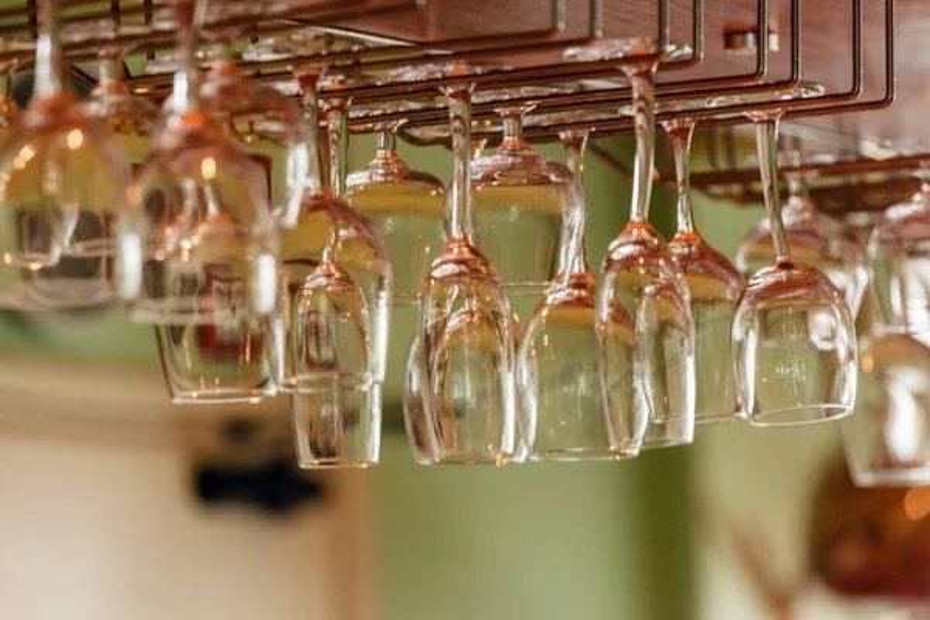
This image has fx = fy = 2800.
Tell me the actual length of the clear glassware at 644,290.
around 0.7 feet
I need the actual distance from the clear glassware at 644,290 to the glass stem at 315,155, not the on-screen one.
around 0.6 feet
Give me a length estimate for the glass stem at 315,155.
around 0.3 feet
